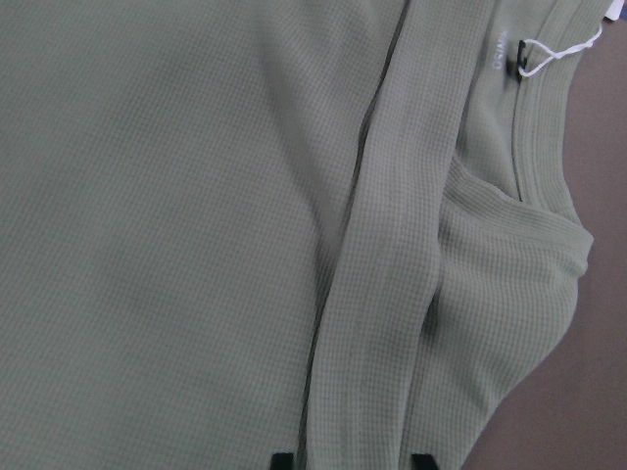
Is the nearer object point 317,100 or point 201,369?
point 201,369

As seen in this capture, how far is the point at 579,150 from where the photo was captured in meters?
0.223

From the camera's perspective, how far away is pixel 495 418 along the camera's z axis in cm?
19.0

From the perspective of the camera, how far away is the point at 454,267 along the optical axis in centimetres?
20.0

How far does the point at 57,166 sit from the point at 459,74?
0.185m

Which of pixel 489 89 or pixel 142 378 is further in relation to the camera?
pixel 489 89

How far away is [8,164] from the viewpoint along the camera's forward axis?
0.181m

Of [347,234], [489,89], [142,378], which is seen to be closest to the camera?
[142,378]

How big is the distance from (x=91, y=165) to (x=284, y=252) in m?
0.086

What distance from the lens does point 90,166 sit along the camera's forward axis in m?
0.185

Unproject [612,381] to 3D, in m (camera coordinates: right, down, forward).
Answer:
(0.134, 0.067, 0.203)

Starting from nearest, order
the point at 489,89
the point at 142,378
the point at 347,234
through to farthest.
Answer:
the point at 142,378 < the point at 347,234 < the point at 489,89

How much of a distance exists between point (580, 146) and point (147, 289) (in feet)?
0.697

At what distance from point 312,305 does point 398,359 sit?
0.139ft

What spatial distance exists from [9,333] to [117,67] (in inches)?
4.56

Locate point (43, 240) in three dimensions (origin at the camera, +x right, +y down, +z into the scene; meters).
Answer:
(-0.106, 0.003, 0.177)

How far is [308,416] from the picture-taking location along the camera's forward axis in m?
0.177

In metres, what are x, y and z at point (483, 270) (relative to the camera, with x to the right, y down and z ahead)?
(0.075, 0.017, 0.202)

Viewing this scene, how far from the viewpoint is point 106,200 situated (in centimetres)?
18.3

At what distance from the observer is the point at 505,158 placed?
8.41 inches

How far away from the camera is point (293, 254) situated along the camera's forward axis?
0.192 meters

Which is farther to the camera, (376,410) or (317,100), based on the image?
(317,100)

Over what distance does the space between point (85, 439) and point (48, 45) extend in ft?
0.526
